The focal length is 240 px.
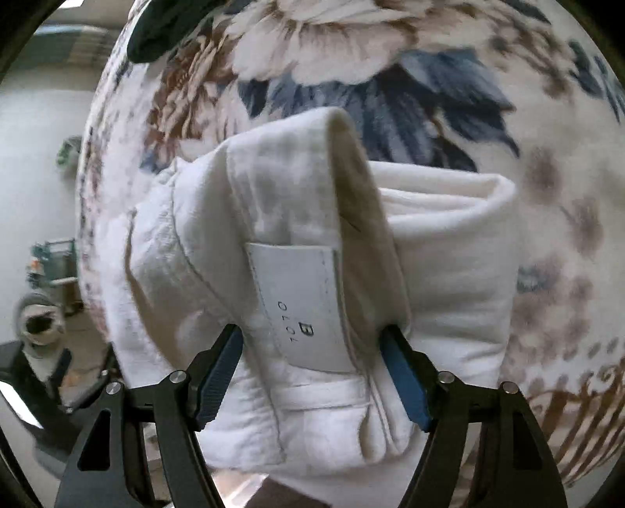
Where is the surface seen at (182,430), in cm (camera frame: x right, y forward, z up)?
(-3.4, 5.0, -4.6)

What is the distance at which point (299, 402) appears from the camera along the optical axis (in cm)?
11.9

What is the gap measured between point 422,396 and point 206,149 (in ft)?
0.74

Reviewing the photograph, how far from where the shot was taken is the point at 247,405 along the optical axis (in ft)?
0.40

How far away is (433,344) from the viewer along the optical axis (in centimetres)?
11.0

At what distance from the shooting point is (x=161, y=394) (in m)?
0.06

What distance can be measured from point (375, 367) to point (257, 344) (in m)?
0.06

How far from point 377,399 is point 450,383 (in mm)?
54

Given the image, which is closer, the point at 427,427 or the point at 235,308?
the point at 427,427

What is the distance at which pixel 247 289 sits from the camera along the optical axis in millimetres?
116

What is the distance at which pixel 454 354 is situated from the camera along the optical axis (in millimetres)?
104

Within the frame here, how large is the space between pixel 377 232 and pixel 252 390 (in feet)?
0.34

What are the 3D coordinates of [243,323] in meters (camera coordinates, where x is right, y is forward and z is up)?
(-0.032, 0.121, -0.030)

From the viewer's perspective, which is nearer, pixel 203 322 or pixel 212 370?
pixel 212 370

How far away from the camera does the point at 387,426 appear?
4.14 inches

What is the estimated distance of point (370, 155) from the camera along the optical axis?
0.13 meters

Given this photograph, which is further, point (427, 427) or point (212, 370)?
point (212, 370)
